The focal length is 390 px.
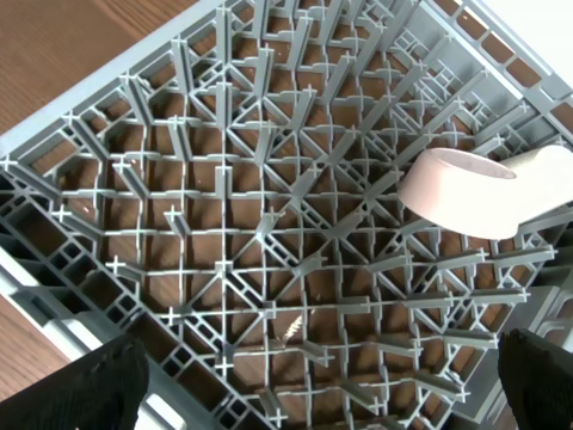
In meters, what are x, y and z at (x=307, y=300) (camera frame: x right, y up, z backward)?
(0.022, -0.085, -0.386)

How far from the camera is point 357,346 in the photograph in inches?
15.00

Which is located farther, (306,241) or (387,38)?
(387,38)

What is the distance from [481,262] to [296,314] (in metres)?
0.208

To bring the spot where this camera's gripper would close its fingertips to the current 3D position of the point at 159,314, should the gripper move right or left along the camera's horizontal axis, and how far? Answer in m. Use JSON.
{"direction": "left", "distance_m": 0.121}

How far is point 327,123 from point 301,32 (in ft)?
0.340

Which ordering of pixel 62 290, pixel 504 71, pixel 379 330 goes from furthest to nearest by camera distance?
pixel 504 71 → pixel 379 330 → pixel 62 290

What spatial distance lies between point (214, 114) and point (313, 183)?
0.424 ft

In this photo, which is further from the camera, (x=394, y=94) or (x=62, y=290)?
(x=394, y=94)

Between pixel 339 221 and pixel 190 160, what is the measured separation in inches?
6.51

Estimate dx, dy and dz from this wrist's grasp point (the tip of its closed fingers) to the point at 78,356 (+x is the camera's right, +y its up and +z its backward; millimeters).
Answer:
(-144, -60, -171)

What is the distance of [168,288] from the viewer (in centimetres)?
37.3

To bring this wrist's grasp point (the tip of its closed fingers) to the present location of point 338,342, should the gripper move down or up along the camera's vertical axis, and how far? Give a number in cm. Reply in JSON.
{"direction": "down", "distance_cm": 9.2}

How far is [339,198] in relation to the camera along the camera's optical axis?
16.27 inches

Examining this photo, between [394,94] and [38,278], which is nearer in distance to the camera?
[38,278]

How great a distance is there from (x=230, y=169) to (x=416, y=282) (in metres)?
0.227

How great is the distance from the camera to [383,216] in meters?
0.414

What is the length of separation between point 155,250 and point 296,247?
13.6 centimetres

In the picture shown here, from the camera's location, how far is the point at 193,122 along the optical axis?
16.02 inches

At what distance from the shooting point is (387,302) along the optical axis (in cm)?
39.0

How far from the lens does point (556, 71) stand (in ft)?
1.291

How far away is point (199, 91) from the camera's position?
1.349 ft

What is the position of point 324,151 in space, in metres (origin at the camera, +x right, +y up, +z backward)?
(0.042, 0.070, -0.426)

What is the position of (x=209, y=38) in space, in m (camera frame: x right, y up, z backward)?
(-0.084, 0.195, -0.437)

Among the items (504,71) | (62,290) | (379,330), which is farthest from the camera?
(504,71)

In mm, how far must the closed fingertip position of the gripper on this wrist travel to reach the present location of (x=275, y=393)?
297

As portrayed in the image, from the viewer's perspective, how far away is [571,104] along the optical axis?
39.7cm
